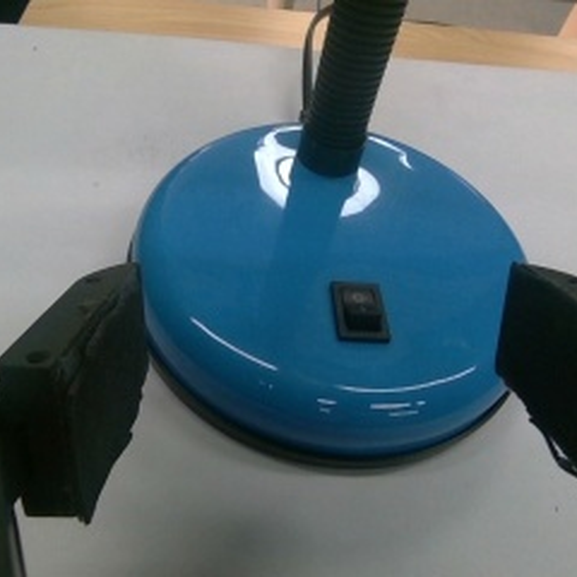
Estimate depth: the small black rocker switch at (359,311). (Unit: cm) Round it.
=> 15 cm
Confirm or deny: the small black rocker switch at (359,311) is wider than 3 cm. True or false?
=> false
